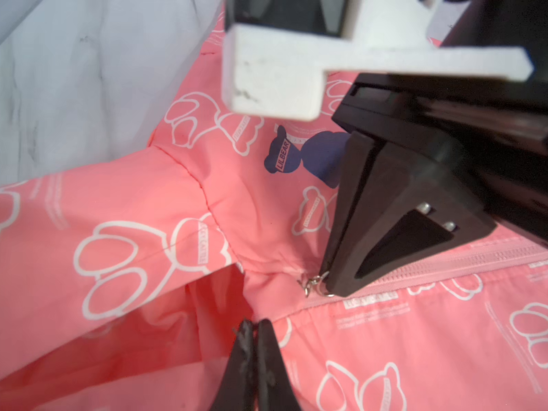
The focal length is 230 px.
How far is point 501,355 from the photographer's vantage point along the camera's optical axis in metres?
0.148

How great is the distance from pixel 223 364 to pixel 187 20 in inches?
10.47

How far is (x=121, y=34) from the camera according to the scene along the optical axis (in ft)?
0.639

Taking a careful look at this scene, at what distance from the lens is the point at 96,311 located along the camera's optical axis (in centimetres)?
10.4

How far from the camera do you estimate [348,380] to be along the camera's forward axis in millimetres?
128

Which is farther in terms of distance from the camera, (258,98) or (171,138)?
(171,138)

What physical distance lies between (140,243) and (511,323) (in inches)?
9.13

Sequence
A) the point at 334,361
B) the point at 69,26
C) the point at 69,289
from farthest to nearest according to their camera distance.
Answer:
the point at 69,26
the point at 334,361
the point at 69,289

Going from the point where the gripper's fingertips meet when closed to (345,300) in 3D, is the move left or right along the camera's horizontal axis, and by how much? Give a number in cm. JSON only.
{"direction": "right", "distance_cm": 4.8}

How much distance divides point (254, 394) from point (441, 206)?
9.5cm

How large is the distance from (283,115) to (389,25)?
35 millimetres

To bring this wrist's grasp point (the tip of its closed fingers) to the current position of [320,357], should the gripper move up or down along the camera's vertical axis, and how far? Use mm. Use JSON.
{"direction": "down", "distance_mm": 28}

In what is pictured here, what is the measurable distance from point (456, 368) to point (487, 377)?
19 mm

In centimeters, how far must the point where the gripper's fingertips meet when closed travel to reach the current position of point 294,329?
3.9

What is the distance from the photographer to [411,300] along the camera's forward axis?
0.152 metres

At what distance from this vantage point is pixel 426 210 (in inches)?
3.99

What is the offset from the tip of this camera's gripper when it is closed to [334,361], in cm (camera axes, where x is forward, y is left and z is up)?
(3.4, -3.8, -3.1)

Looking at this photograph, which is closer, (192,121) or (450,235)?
(450,235)

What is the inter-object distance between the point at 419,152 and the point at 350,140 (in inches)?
1.46

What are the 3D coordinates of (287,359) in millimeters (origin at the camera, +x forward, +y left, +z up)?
(119, -6, -74)

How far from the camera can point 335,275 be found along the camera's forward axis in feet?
0.414

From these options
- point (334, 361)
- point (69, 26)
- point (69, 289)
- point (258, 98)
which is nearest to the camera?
point (258, 98)

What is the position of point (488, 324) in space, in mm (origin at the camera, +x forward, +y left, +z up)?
(155, -136, -71)

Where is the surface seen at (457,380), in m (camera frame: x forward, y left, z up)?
(0.140, -0.106, -0.095)

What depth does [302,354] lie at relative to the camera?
124 millimetres

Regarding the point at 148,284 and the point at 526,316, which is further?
the point at 526,316

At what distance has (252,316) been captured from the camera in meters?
0.120
